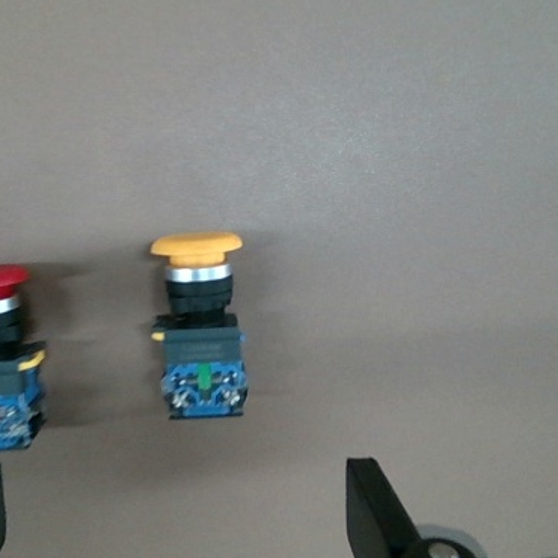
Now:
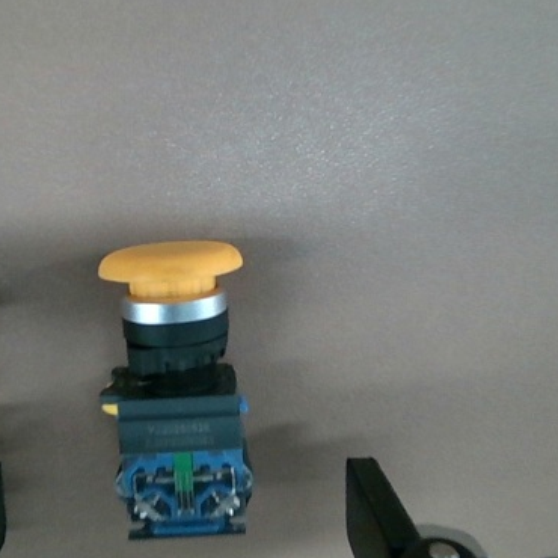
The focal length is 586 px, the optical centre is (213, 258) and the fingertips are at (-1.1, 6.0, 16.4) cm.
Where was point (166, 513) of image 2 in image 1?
[193, 403]
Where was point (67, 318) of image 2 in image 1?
[127, 282]
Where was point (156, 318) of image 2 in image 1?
[187, 278]
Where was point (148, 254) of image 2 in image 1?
[182, 238]
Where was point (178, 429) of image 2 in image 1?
[201, 348]
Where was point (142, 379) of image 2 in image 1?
[179, 316]
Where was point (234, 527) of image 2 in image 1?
[236, 412]
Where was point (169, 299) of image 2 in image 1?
[196, 266]
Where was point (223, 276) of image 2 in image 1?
[230, 252]
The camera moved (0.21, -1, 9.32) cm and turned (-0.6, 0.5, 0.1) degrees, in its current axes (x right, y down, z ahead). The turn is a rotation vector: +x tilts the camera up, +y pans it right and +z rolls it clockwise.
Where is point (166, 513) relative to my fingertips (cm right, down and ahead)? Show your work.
Match in image 1: (193, 403)
Lens distortion: small
Corrected for the turn = (193, 403) rotated by (0.6, -0.5, -0.1) degrees = (188, 397)
Disparity in y = 397 - 513 = -116 px
Pixels from centre = 397 - 258 = 139 px
Depth = (focal length * move down - pixels from centre * move ahead) / disparity = (586 * (-1) - 139 * 9.32) / (-116) = (-586 - 1295.48) / (-116) = -1881.48 / (-116) = 16.2 cm
Right of the camera = (x - centre x) * depth / focal length = (166 - 213) * 16.2 / 586 = -1.3 cm
Down from the camera = (y - centre y) * depth / focal length = (513 - 258) * 16.2 / 586 = 7.0 cm
Offset = (right, down, depth) - fingertips = (-1.3, 7.0, 16.2) - (-1.1, 6.0, 16.4) = (-0.2, 1.0, -0.2) cm
Between the fingers? maybe
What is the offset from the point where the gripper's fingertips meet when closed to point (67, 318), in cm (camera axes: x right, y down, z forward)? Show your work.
Match in image 1: (127, 282)
Lens distortion: small
Corrected for the turn = (127, 282) rotated by (0.6, -0.5, -0.1) degrees = (122, 276)
Disparity in x = 122 - 67 = 55 px
Pixels from centre = 122 - 213 = -91 px
Depth = (focal length * move right - pixels from centre * move ahead) / disparity = (586 * 0.21 - (-91) * 9.32) / 55 = (123.06 - (-848.12)) / 55 = 971.18 / 55 = 17.7 cm
Right of the camera = (x - centre x) * depth / focal length = (67 - 213) * 17.7 / 586 = -4.4 cm
Down from the camera = (y - centre y) * depth / focal length = (318 - 258) * 17.7 / 586 = 1.8 cm
Offset = (right, down, depth) - fingertips = (-4.4, 1.8, 17.7) - (-1.1, 6.0, 16.4) = (-3.3, -4.2, 1.3) cm
Between the fingers? no
